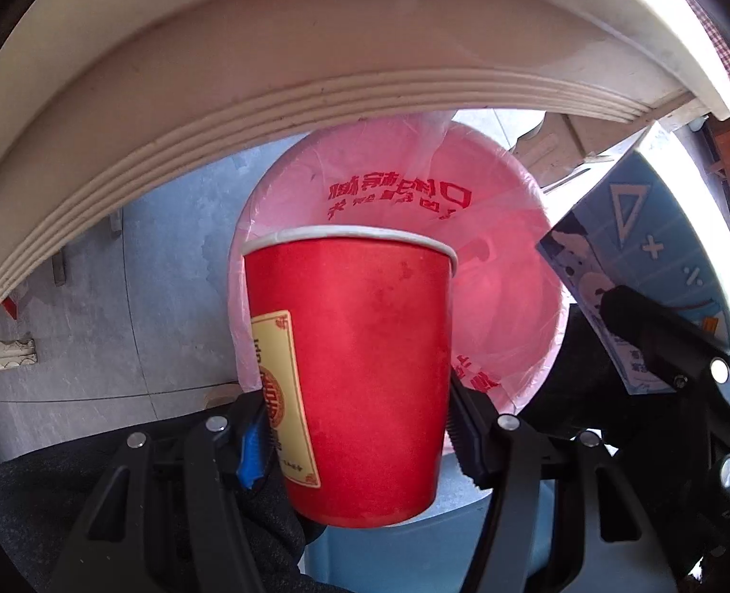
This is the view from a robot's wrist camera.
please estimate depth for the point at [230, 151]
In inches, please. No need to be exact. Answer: 4 inches
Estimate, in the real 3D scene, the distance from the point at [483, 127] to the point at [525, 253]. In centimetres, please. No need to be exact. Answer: 40 centimetres
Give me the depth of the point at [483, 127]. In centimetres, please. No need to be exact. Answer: 48 centimetres
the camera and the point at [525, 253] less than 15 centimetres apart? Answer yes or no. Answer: No
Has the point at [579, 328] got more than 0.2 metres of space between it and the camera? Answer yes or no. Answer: Yes
